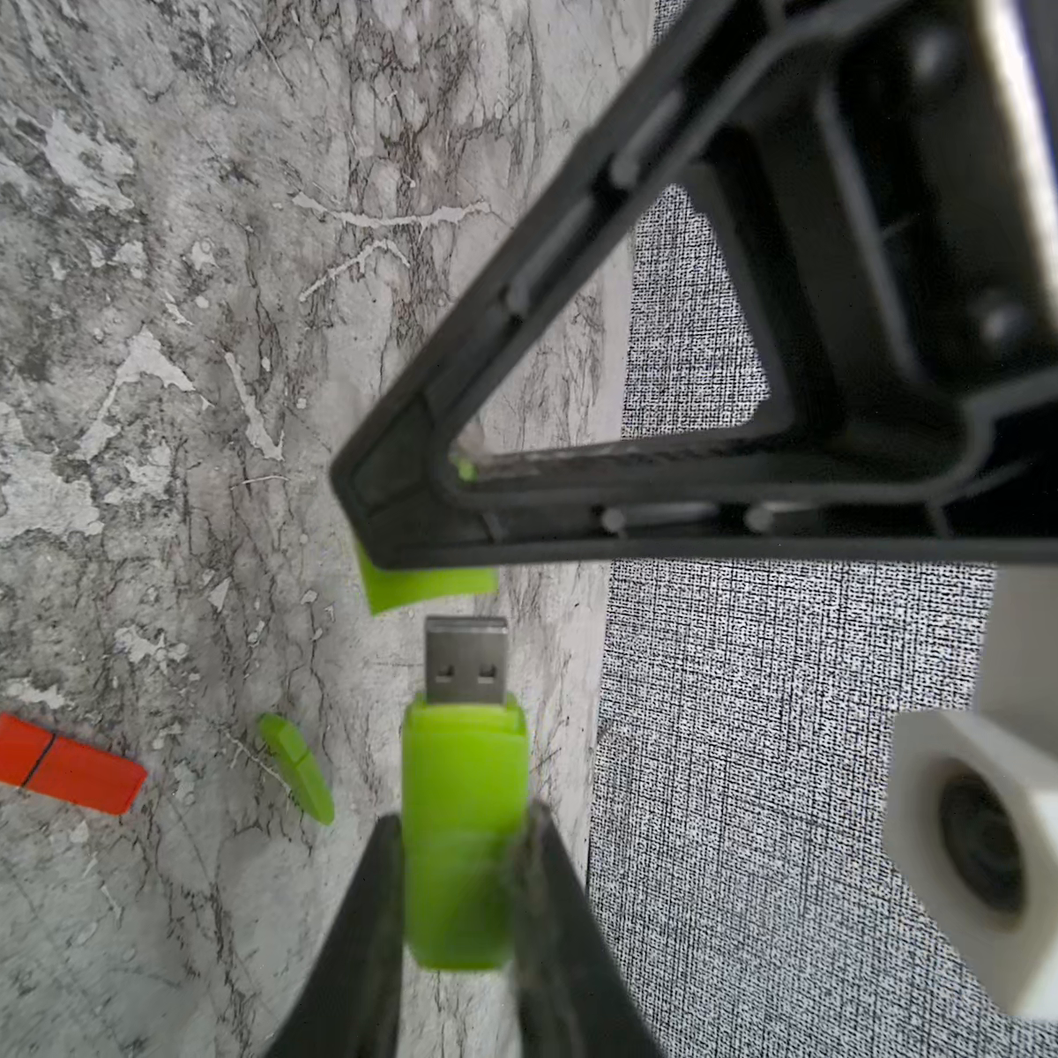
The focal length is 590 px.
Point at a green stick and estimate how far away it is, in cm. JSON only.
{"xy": [463, 788], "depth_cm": 8.5}
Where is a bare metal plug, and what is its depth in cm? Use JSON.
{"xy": [466, 659], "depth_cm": 8.8}
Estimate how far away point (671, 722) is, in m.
0.586
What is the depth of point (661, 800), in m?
0.587
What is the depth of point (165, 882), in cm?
24.3
